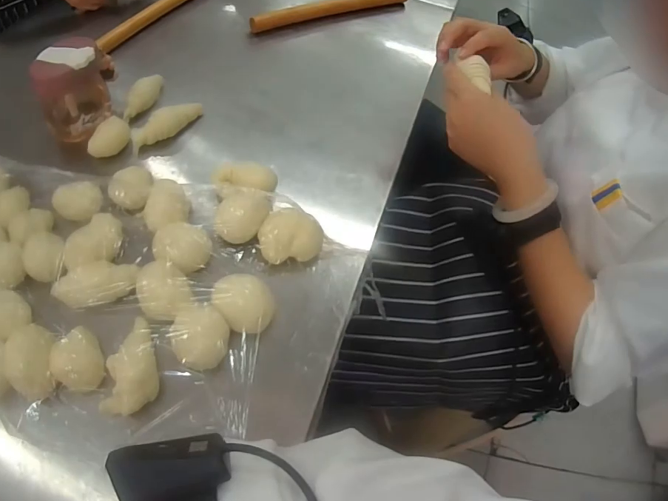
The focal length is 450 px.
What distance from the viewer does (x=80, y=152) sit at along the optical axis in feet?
1.519

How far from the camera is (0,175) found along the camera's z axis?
0.401 m

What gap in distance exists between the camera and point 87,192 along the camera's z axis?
0.391m

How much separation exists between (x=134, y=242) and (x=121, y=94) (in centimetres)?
28.2

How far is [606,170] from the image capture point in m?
0.380

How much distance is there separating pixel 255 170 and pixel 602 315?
1.185 ft

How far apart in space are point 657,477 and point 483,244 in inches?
47.11

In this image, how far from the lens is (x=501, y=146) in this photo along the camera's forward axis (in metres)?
0.392

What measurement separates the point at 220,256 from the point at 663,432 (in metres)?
1.226

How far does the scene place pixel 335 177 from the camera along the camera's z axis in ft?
1.539

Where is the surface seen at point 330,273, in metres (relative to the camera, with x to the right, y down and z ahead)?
(-0.003, 0.020, 0.403)

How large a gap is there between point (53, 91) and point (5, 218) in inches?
5.79

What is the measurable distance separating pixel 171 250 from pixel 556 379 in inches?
19.75

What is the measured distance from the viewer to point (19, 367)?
11.18 inches

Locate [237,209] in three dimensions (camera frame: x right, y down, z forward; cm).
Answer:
(-8.4, -3.6, 38.9)

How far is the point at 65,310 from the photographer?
333mm

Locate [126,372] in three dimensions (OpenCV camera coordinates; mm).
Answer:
(-156, 90, 304)

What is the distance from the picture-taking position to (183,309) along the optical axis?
0.339 metres
